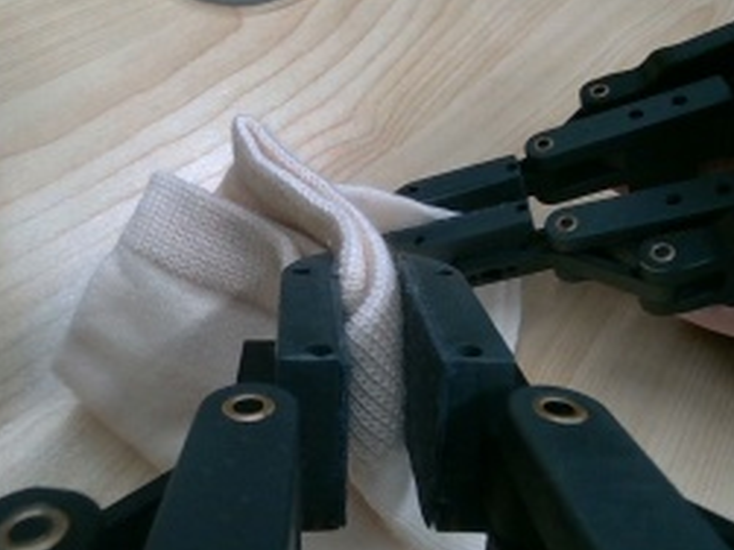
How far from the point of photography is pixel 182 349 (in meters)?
0.097

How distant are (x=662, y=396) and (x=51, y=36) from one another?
0.738 feet

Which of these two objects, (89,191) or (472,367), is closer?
(472,367)

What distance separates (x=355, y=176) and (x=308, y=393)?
0.148m

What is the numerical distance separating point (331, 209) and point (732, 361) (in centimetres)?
18.9

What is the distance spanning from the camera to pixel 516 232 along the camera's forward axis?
0.531 ft

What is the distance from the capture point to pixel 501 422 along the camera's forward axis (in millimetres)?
65

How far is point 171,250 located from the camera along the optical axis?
0.098m

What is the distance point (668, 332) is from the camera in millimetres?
225

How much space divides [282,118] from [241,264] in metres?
0.125

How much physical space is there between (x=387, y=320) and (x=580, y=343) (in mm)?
137

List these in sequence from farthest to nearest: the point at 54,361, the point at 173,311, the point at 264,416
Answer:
the point at 54,361
the point at 173,311
the point at 264,416

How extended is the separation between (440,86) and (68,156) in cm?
14.1

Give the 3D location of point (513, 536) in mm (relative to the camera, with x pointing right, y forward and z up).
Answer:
(14, 65, -26)

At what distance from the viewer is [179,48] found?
8.28 inches

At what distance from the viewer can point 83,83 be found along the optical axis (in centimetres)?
18.8

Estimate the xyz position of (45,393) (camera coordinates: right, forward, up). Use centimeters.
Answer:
(-7.5, 14.0, -2.7)

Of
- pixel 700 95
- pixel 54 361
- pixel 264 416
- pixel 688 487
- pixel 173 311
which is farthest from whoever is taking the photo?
pixel 688 487

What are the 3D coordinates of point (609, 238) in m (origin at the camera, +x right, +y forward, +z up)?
(0.056, 0.154, 0.008)

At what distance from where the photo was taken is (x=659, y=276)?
14.5 centimetres

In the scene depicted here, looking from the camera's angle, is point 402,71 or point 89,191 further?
point 402,71

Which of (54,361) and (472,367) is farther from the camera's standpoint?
(54,361)

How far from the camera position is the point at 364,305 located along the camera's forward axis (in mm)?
88
